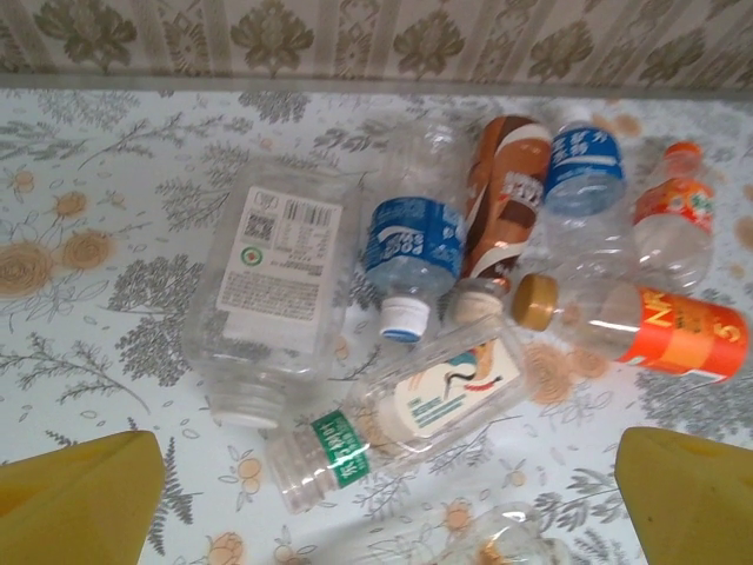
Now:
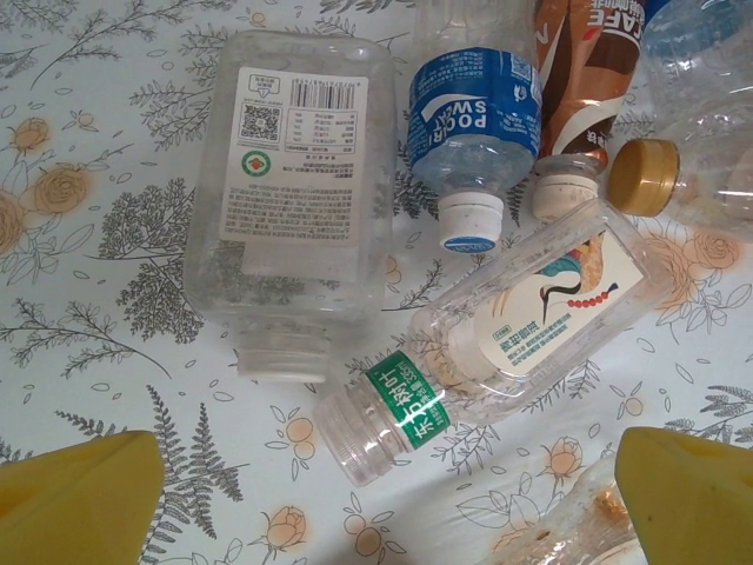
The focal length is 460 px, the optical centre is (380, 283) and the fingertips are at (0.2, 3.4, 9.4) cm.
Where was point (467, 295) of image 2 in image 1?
[393, 373]
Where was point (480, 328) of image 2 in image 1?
[399, 398]
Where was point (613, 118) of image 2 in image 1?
[517, 256]
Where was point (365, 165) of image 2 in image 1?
[331, 268]
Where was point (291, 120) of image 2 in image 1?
[282, 229]
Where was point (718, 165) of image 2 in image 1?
[591, 301]
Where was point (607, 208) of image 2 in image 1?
[507, 321]
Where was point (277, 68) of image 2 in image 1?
[277, 191]
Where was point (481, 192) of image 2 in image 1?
[414, 298]
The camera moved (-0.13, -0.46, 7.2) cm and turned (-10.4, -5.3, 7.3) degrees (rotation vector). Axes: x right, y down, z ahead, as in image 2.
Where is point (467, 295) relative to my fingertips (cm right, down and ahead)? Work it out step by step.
Same point in image 1: (393, 373)
Lens distortion: small
Without the rotation = (393, 373) rotated by (10.4, 5.3, -7.3) degrees = (441, 284)
Parallax in x = 441 - 467 = -26 px
Pixels from centre = 441 - 380 = 61 px
Depth = (focal length × move right - pixels from centre × move ahead) / parallax = (460 × (-0.13) - 61 × 7.2) / (-26) = (-59.8 - 439.2) / (-26) = -499 / (-26) = 19.2 cm
Right of the camera = (x - centre x) × depth / focal length = (467 - 380) × 19.2 / 460 = 3.6 cm
Down from the camera = (y - centre y) × depth / focal length = (295 - 283) × 19.2 / 460 = 0.5 cm
Offset = (right, down, depth) - fingertips = (3.6, 0.5, 19.2) - (0.2, 3.4, 9.4) = (3.4, -2.9, 9.8) cm
Would the fingertips close on that exact spot? no
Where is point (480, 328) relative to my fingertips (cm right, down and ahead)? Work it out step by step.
Same point in image 1: (399, 398)
Lens distortion: small
Without the rotation = (399, 398) rotated by (10.4, 5.3, -7.3) degrees = (450, 307)
Parallax in x = 450 - 480 = -30 px
Pixels from centre = 450 - 380 = 70 px
Depth = (focal length × move right - pixels from centre × move ahead) / parallax = (460 × (-0.13) - 70 × 7.2) / (-30) = (-59.8 - 504) / (-30) = -563.8 / (-30) = 18.8 cm
Right of the camera = (x - centre x) × depth / focal length = (480 - 380) × 18.8 / 460 = 4.1 cm
Down from the camera = (y - centre y) × depth / focal length = (328 - 283) × 18.8 / 460 = 1.8 cm
Offset = (right, down, depth) - fingertips = (4.1, 1.8, 18.8) - (0.2, 3.4, 9.4) = (3.9, -1.6, 9.4) cm
Would the fingertips close on that exact spot? no
